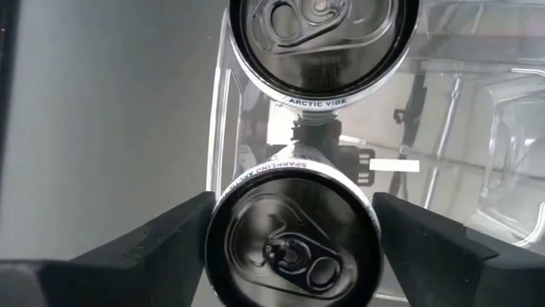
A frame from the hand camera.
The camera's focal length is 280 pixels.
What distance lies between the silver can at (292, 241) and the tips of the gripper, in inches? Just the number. 1.0
